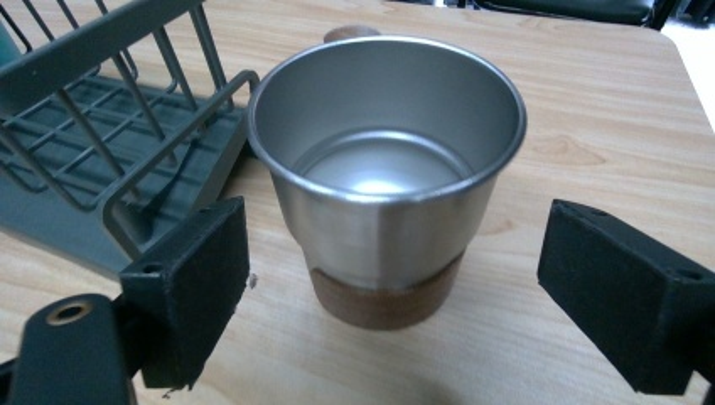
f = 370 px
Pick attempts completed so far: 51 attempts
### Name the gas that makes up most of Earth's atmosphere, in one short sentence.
Nitrogen makes up most of Earth's atmosphere.

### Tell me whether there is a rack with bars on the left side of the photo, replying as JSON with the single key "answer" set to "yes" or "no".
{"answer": "yes"}

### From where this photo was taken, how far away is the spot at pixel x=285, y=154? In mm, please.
about 131 mm

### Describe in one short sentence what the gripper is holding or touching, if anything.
The gripper doesn't appear to be holding or touching anything.

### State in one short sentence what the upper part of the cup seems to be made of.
The upper part of the cup seems to be made of shiny metal.

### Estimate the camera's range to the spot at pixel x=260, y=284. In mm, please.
about 160 mm

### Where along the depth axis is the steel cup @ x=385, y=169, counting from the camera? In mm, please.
about 143 mm

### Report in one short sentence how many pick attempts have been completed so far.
So far, 51 pick attempts have been completed.

